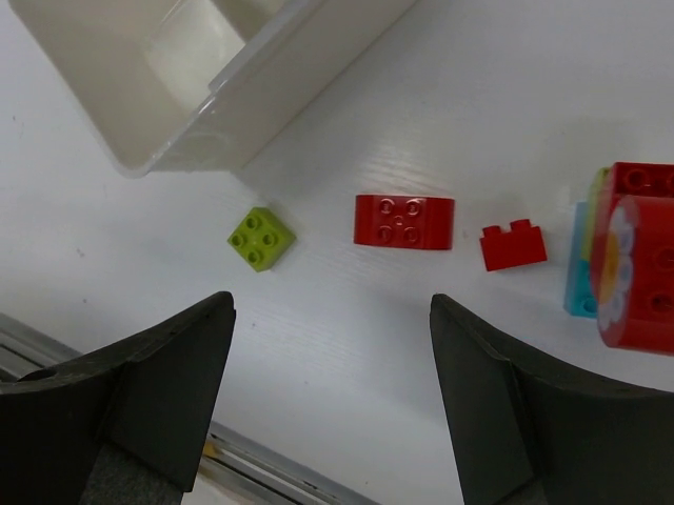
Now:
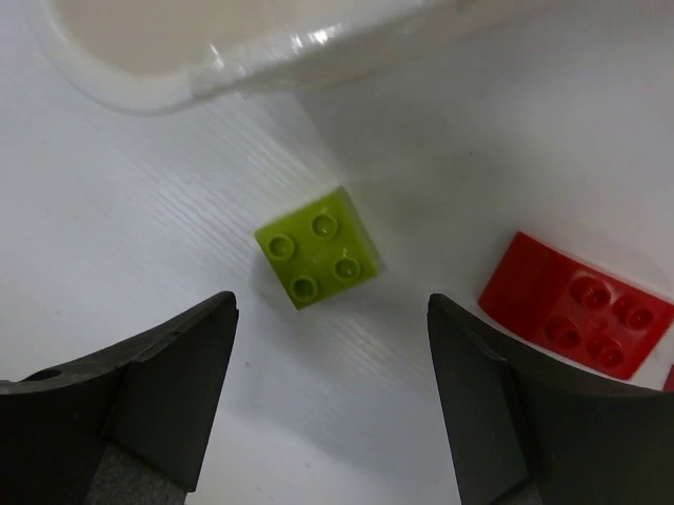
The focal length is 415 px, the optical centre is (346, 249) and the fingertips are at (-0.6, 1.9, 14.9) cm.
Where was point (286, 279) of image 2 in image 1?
[244, 255]
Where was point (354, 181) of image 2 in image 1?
[269, 203]
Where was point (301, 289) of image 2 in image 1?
[252, 258]
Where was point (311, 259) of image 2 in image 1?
[252, 242]
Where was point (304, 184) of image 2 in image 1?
[243, 210]
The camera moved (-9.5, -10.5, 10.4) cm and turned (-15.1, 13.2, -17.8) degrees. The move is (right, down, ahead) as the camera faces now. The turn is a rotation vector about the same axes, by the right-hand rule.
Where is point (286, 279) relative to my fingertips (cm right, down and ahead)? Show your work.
In image 1: (244, 255)
Lens distortion: small
Corrected for the turn = (244, 255) rotated by (15.1, -13.2, 17.8) degrees = (150, 87)
Disparity in y = 87 − 279 = -192 px
Pixels from centre = 87 − 249 = -162 px
Depth = (focal length × move down − pixels from centre × move ahead) ÷ disparity = (415 × (-10.5) − (-162) × 10.4) ÷ (-192) = (-4357.5 − (-1684.8)) ÷ (-192) = -2672.7 ÷ (-192) = 13.9 cm
Right of the camera = (x − centre x) × depth ÷ focal length = (286 − 346) × 13.9 ÷ 415 = -2.0 cm
Down from the camera = (y − centre y) × depth ÷ focal length = (279 − 249) × 13.9 ÷ 415 = 1.0 cm
From the fingertips = (right, down, depth) − fingertips = (-2.0, 1.0, 13.9) − (-0.6, 1.9, 14.9) = (-1.4, -0.9, -1.0) cm
Would the fingertips close on that exact spot? maybe
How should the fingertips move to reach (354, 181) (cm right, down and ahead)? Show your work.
In image 1: (269, 203)
Lens distortion: small
Corrected for the turn = (269, 203) rotated by (15.1, -13.2, 17.8) degrees = (194, 38)
Disparity in x = 194 − 354 = -160 px
Pixels from centre = 194 − 346 = -152 px
Depth = (focal length × move right − pixels from centre × move ahead) ÷ disparity = (415 × (-9.5) − (-152) × 10.4) ÷ (-160) = (-3942.5 − (-1580.8)) ÷ (-160) = -2361.7 ÷ (-160) = 14.8 cm
Right of the camera = (x − centre x) × depth ÷ focal length = (354 − 346) × 14.8 ÷ 415 = 0.3 cm
Down from the camera = (y − centre y) × depth ÷ focal length = (181 − 249) × 14.8 ÷ 415 = -2.4 cm
From the fingertips = (right, down, depth) − fingertips = (0.3, -2.4, 14.8) − (-0.6, 1.9, 14.9) = (0.9, -4.3, -0.1) cm
Would the fingertips close on that exact spot? no
